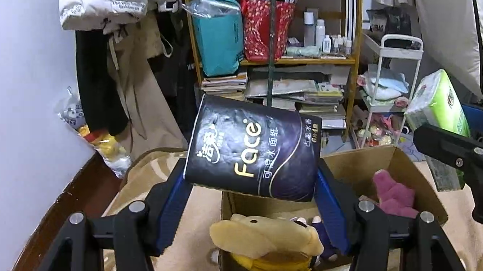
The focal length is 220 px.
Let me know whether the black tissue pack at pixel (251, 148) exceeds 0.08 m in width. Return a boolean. False
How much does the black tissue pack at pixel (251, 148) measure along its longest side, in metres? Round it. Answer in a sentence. The length of the black tissue pack at pixel (251, 148) is about 0.06 m.
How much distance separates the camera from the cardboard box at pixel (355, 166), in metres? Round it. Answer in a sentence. From where the picture was taken, the cardboard box at pixel (355, 166) is about 0.27 m away.
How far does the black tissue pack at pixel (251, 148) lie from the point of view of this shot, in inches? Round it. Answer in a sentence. The black tissue pack at pixel (251, 148) appears at a camera distance of 4 in.
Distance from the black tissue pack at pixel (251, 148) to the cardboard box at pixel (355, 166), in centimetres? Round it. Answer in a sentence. The Euclidean distance from the cardboard box at pixel (355, 166) to the black tissue pack at pixel (251, 148) measures 23 cm.
